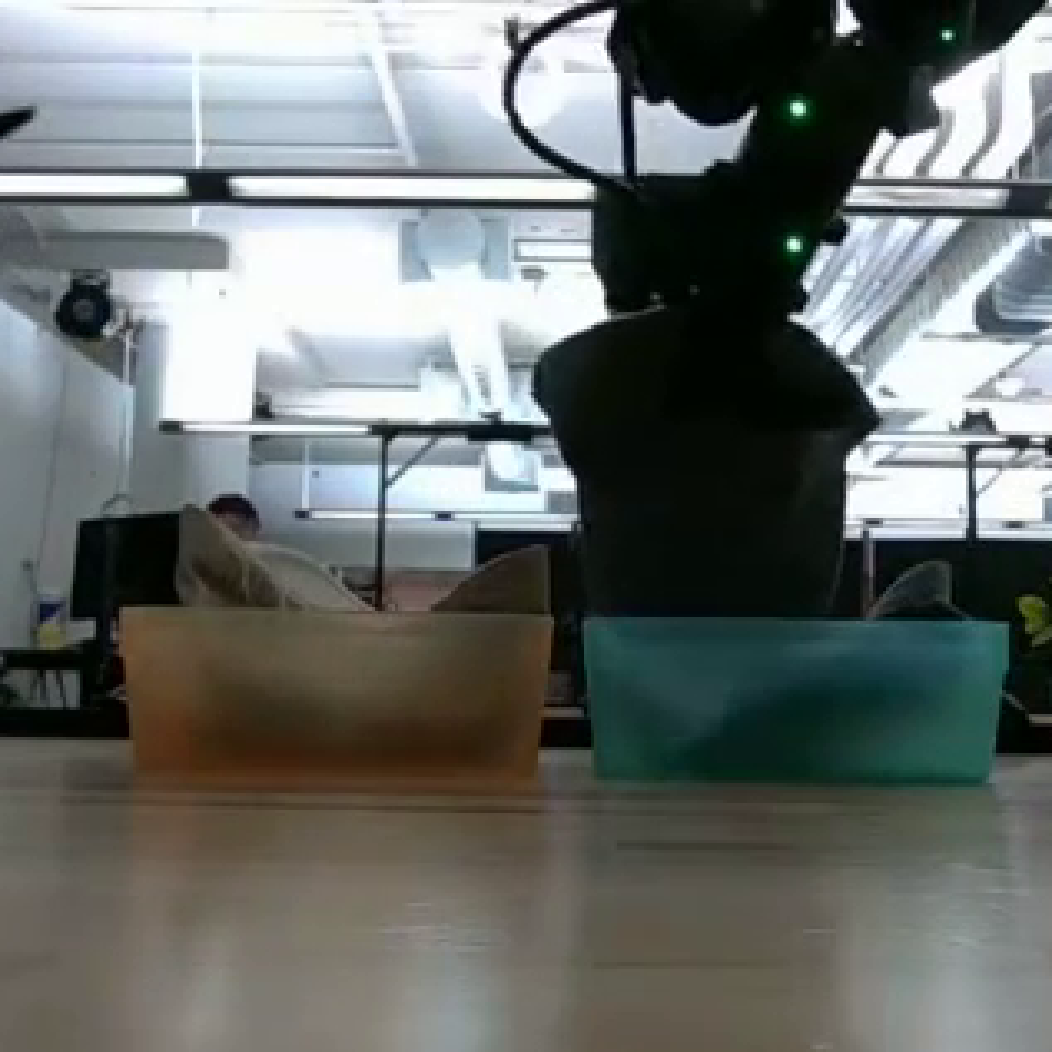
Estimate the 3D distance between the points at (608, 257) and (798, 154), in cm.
9.5
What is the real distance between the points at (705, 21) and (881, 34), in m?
0.079
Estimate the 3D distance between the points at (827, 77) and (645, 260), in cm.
10.7
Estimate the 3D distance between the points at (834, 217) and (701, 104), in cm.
8.2
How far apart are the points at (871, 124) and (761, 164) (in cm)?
5.0
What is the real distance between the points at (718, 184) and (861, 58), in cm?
8.5
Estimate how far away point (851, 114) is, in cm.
46.7
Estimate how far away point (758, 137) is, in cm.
49.2
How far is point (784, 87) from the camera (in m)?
0.474
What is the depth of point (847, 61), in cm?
46.5
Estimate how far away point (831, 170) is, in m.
0.487
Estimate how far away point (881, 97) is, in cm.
45.8
